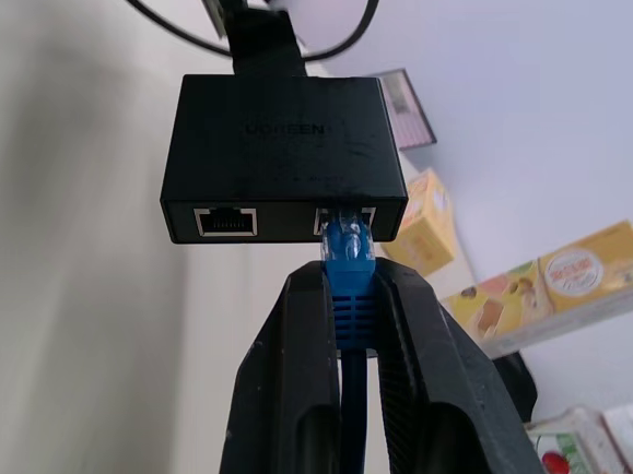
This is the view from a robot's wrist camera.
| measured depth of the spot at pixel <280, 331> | 7 cm. |
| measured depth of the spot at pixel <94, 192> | 21 cm. |
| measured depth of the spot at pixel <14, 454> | 13 cm. |
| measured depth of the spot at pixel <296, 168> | 12 cm. |
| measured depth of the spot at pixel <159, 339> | 19 cm. |
